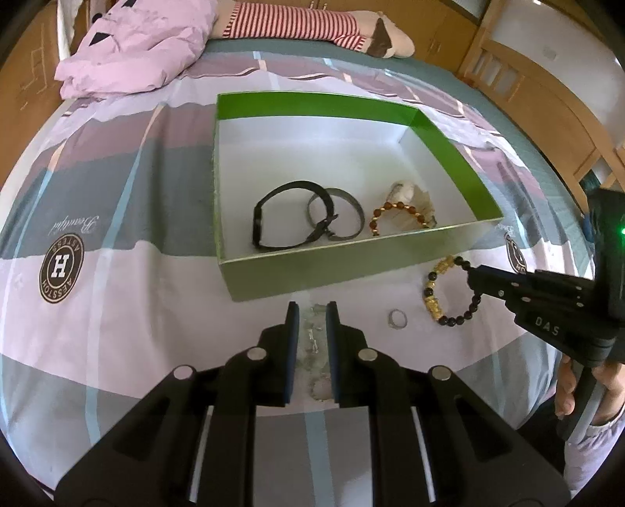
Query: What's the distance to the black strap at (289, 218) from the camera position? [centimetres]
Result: around 22.3 centimetres
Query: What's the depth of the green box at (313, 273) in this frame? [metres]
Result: around 0.163 metres
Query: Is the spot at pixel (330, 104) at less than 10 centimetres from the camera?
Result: no
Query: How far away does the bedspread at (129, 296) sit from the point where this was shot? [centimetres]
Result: around 15.4 centimetres
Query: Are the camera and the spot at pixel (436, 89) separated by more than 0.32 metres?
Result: yes
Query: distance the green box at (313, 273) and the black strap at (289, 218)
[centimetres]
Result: around 7.8 centimetres
